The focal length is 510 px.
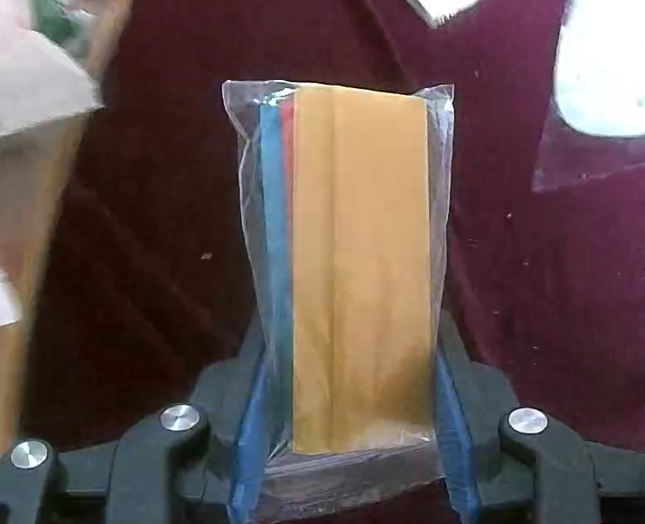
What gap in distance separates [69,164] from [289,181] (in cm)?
16.3

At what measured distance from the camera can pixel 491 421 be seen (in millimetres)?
82

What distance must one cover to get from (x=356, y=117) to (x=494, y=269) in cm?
20.1

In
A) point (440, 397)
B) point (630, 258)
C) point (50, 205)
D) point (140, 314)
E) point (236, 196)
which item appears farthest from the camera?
point (630, 258)

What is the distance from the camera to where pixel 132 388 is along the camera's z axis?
7.73 inches

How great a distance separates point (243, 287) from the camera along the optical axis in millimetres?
228

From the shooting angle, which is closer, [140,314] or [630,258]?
[140,314]

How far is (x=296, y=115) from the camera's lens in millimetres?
102

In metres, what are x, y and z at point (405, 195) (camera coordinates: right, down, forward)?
(0.017, -0.014, 0.105)

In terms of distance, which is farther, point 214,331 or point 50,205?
point 214,331

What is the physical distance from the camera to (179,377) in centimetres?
20.5

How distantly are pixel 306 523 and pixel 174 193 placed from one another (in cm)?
15.9

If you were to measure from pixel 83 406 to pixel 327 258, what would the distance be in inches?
5.65

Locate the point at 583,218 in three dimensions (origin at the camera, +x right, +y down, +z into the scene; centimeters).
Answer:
(18.2, -2.6, 32.4)

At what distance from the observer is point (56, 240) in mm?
203

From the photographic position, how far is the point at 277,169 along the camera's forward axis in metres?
0.102

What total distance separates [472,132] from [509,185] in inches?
1.65

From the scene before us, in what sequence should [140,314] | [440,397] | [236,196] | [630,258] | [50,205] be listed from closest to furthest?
1. [440,397]
2. [50,205]
3. [140,314]
4. [236,196]
5. [630,258]

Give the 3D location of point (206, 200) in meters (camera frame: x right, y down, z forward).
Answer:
(-0.055, -0.028, 0.235)

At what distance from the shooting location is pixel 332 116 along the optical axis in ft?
0.337

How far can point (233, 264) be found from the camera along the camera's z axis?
230 millimetres

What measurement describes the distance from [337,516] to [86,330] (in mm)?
132
